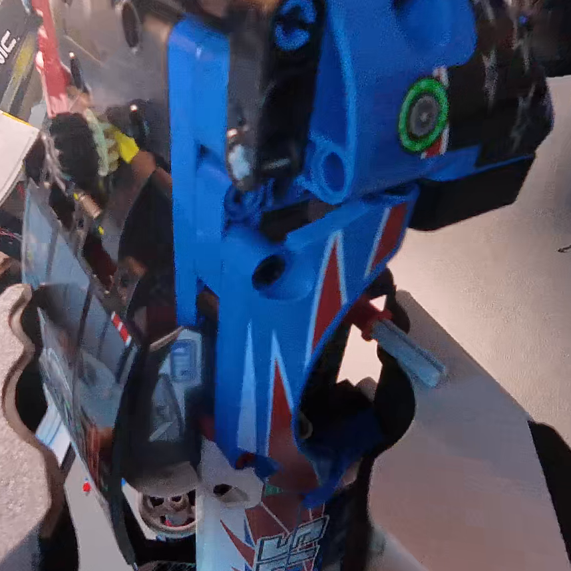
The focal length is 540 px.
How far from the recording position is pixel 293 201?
0.079m

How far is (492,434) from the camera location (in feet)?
0.292

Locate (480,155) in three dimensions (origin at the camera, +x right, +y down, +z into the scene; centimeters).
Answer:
(2.7, -1.8, 8.3)

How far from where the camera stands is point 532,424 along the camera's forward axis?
92mm

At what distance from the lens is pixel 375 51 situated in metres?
0.067

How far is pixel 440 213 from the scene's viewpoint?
0.087m

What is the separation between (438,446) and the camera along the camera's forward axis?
0.280 ft

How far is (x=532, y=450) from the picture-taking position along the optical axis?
0.087 metres

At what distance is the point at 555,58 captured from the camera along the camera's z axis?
28.2 cm

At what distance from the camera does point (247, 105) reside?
0.066 m

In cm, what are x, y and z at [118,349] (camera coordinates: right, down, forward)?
(-3.2, 1.2, 9.6)
